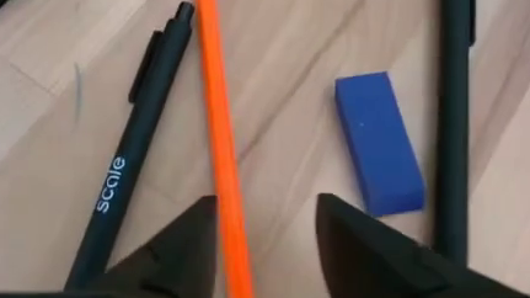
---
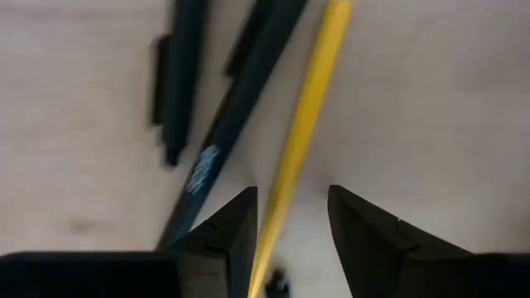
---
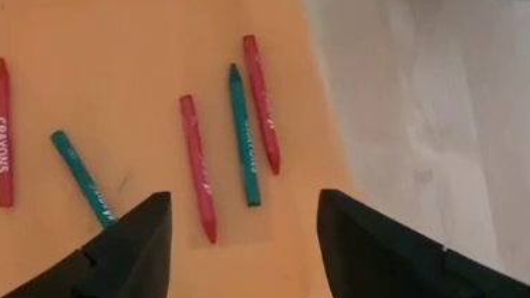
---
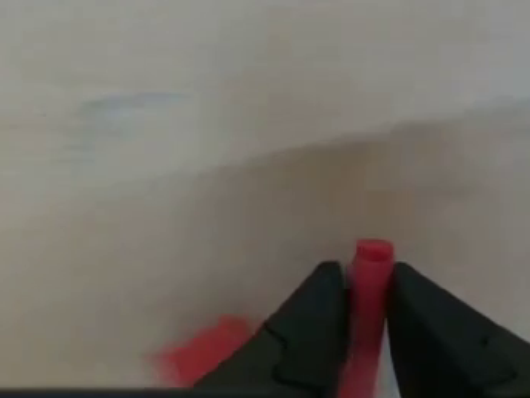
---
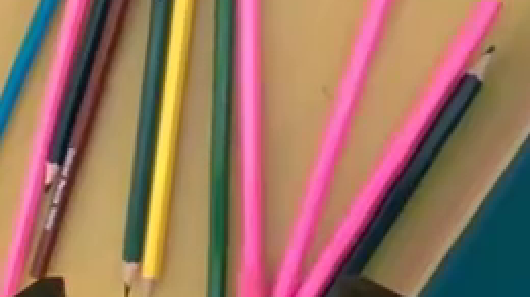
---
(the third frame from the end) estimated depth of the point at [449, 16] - 33 cm
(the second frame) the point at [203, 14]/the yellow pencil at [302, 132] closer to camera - The point at [203, 14]
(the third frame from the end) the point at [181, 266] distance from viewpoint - 26 cm
